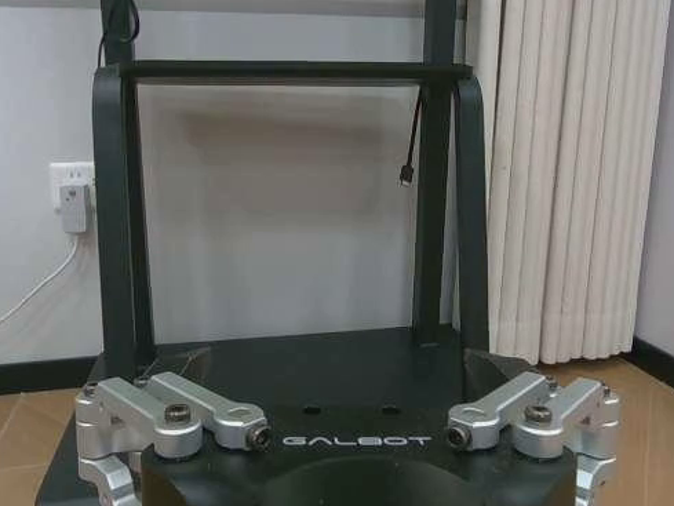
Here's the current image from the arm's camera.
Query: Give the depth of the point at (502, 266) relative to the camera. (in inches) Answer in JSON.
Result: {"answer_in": 40.0}
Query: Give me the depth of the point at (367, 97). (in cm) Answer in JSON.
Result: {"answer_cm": 101.8}
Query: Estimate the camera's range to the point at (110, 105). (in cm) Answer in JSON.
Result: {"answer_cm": 68.8}
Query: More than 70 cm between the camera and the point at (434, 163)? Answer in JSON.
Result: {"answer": true}
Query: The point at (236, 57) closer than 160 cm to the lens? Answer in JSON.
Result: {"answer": true}
